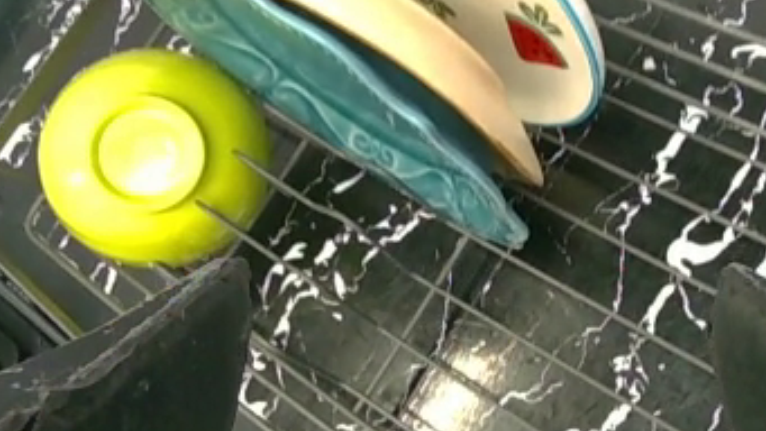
Q1. For the yellow-green bowl at 149,131 to come late in a sideways sweep across the picture, which side should the sweep start on, right or left?
A1. right

Q2. Which way should the yellow-green bowl at 149,131 slide to get farther from the centre of the photo, right or left?
A2. left

